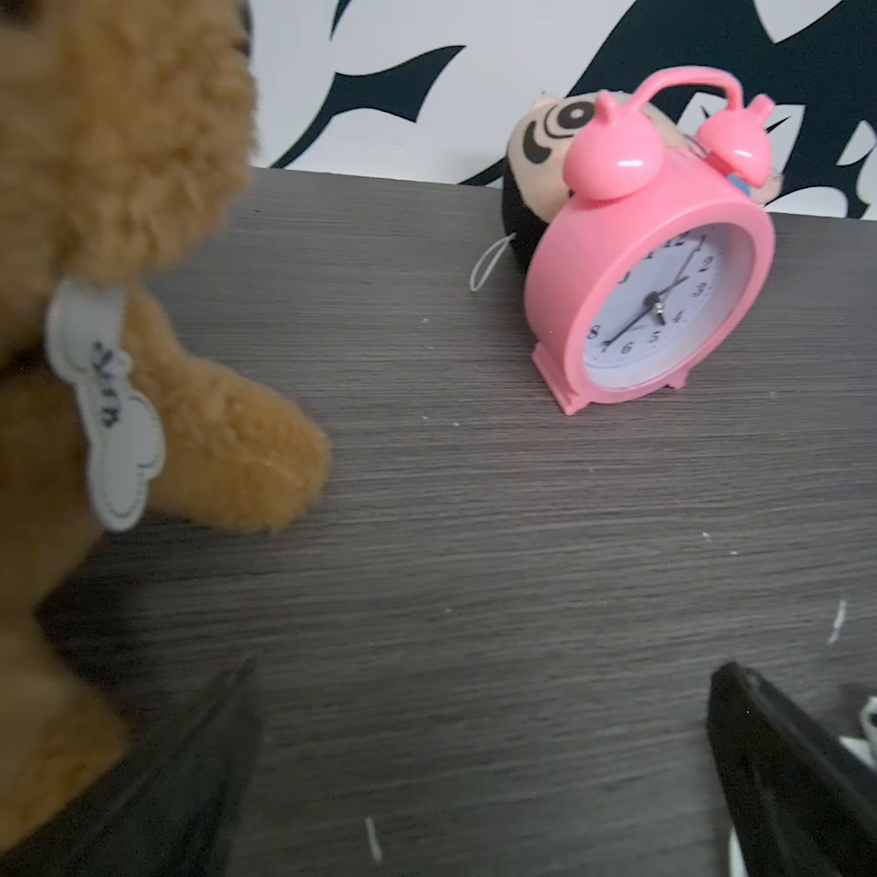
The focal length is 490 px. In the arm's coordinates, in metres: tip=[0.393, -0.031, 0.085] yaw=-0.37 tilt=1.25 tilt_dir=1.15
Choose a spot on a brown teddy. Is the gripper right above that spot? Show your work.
Brown teddy: at (3, 150)
Where the gripper would land: (447, 774)
Error right in the image ≈ -0.073 m
Error up in the image ≈ 0.038 m
Image right, in the arm's axes = (cos(yaw), sin(yaw)) = (cos(-0.37), sin(-0.37)) = (0.932, -0.362)
Image up, in the arm's axes = (-sin(yaw), cos(yaw)) = (0.362, 0.932)
Move = error right × image right + error up × image up = -0.073 × (0.932, -0.362) + 0.038 × (0.362, 0.932) = (-0.054, 0.062) m
Target = tip + move = (0.393, -0.031) + (-0.054, 0.062) = (0.339, 0.031) m
Distance to move = √((-0.054)² + 0.062²) = 0.082 m
Lined up (within 0.02 m)? 0.082 ≥ 0.02, so no
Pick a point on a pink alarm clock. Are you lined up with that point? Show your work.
Pink alarm clock: at (661, 217)
Where the gripper would land: (447, 774)
Error right in the image ≈ 0.061 m
Error up in the image ≈ 0.138 m
Image right, in the arm's axes = (cos(yaw), sin(yaw)) = (cos(-0.37), sin(-0.37)) = (0.932, -0.362)
Image up, in the arm's axes = (-sin(yaw), cos(yaw)) = (0.362, 0.932)
Move = error right × image right + error up × image up = 0.061 × (0.932, -0.362) + 0.138 × (0.362, 0.932) = (0.107, 0.107) m
Target = tip + move = (0.393, -0.031) + (0.107, 0.107) = (0.500, 0.076) m
Distance to move = √(0.107² + 0.107²) = 0.151 m
Lined up (within 0.02 m)? 0.151 ≥ 0.02, so no
